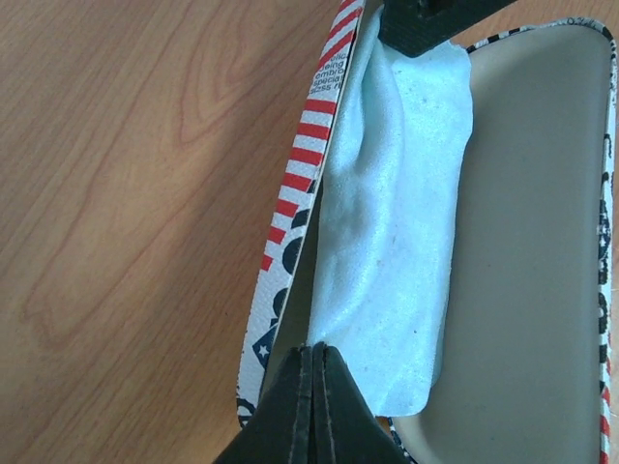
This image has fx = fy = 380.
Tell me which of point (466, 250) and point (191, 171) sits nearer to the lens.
point (466, 250)
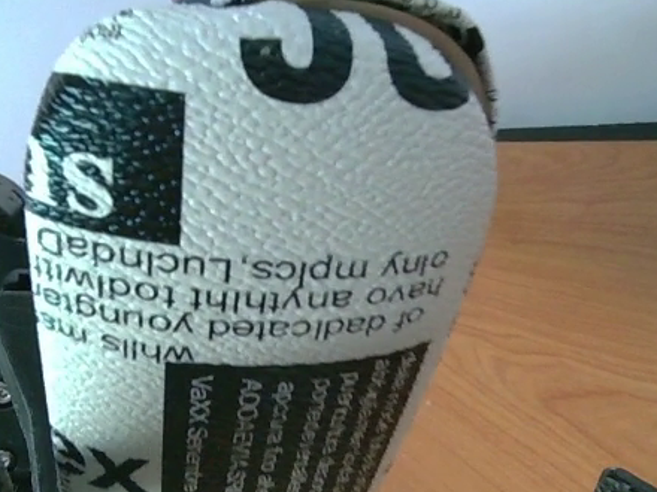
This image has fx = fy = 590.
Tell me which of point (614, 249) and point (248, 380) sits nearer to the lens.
point (248, 380)
